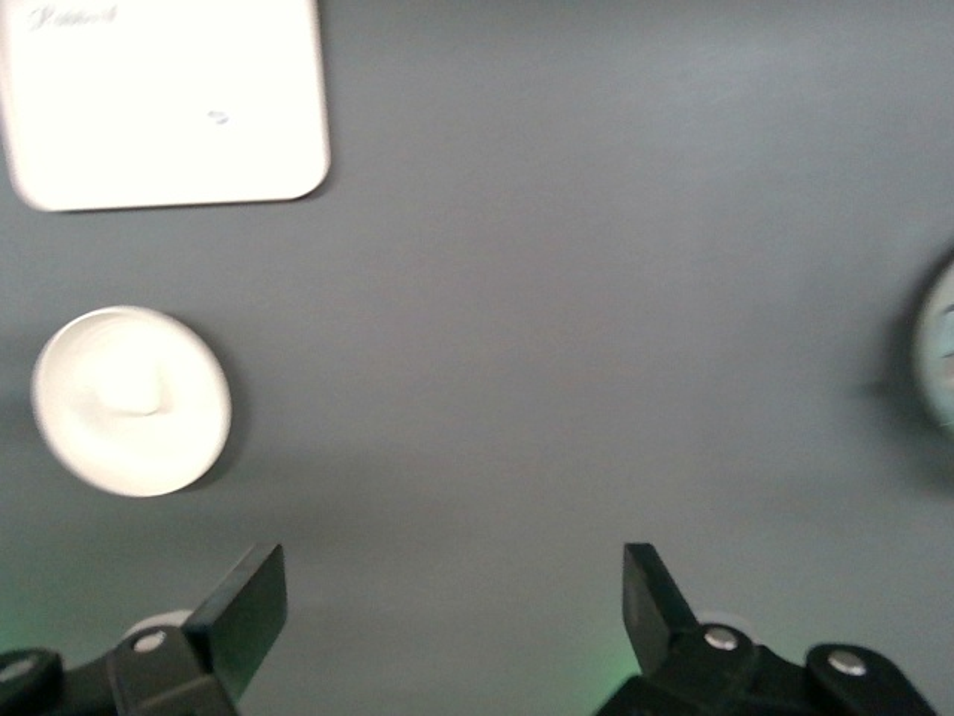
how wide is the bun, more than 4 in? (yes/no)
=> yes
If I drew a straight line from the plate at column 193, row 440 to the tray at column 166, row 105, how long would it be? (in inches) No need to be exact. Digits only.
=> 13
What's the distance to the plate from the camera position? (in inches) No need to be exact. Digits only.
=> 24
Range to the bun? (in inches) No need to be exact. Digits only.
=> 24
